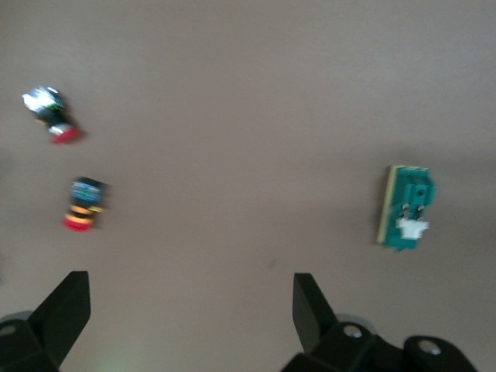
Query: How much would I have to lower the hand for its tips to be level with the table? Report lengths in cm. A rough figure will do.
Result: 36 centimetres
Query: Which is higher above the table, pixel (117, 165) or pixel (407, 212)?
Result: pixel (407, 212)
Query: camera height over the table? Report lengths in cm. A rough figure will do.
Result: 51 centimetres
